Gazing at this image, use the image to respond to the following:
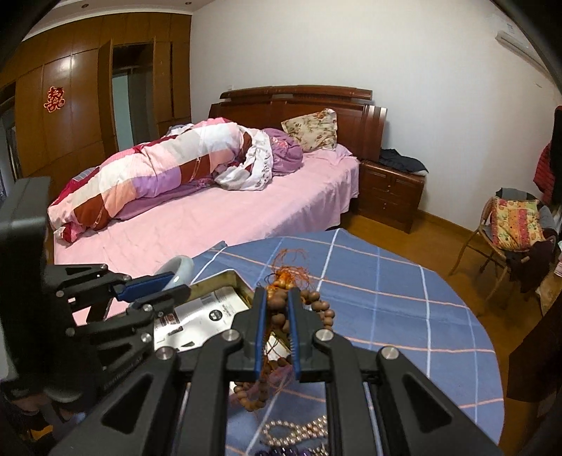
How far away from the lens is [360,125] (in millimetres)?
1471

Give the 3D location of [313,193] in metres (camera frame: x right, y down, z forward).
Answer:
(0.189, -0.223, 1.015)

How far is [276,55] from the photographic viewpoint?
65.20 inches

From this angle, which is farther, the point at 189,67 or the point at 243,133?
the point at 189,67

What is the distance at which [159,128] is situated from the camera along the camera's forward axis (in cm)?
232.1

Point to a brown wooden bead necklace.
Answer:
[279, 317]

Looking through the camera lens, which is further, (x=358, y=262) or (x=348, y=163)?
(x=348, y=163)

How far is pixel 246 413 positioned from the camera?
171mm

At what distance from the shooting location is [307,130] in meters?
1.55

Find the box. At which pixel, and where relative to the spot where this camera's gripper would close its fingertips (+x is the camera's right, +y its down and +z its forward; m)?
[224,280], offset (-0.070, 0.021, 0.165)

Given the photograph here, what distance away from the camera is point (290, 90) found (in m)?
1.71

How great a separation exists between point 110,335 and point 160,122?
10.221 ft

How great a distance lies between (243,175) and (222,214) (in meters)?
0.28

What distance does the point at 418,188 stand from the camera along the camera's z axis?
1.29 m

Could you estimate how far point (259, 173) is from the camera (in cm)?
100.8

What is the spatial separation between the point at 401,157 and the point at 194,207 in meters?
1.64

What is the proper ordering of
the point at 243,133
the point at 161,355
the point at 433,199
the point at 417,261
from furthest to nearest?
the point at 433,199
the point at 417,261
the point at 243,133
the point at 161,355

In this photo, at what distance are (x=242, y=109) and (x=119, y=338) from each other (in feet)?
8.12

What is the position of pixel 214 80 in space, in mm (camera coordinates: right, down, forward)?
(-787, -2122, 2209)
